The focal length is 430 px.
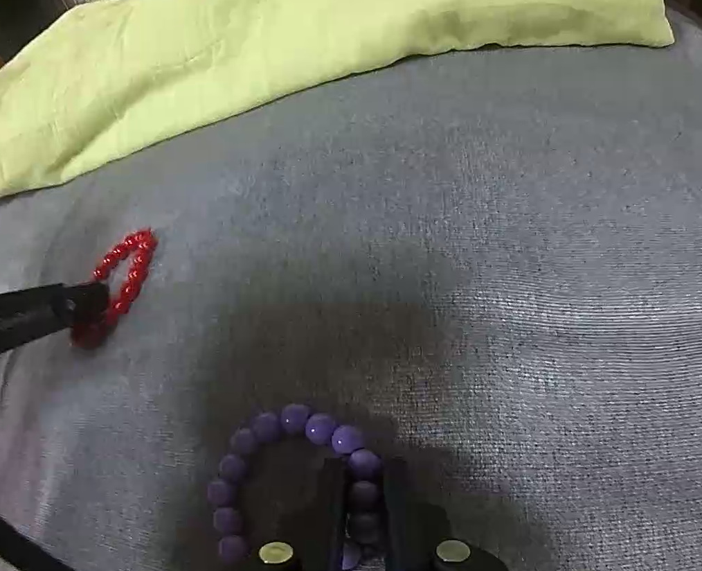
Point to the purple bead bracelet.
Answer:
(239, 466)

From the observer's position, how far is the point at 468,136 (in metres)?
0.192

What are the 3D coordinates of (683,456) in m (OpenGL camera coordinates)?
(0.101, -0.046, -0.091)

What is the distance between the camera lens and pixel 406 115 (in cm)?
21.5

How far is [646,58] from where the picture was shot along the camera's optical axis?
0.216 metres

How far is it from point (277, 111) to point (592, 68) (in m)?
0.204

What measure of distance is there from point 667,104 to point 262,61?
0.259 meters

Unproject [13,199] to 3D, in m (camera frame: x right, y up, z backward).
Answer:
(-0.369, 0.115, -0.355)

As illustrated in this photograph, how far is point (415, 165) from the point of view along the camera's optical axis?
0.187 metres

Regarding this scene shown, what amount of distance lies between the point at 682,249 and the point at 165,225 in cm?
24.7

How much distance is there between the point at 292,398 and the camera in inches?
5.33

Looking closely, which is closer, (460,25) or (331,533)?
(331,533)

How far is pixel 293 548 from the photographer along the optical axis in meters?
0.072

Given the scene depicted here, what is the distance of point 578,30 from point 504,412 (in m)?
0.264

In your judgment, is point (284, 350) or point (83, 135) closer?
point (284, 350)

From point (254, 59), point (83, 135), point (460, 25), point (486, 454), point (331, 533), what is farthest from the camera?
point (83, 135)

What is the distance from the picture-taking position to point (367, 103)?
0.758 feet

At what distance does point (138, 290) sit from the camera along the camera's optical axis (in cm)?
19.0
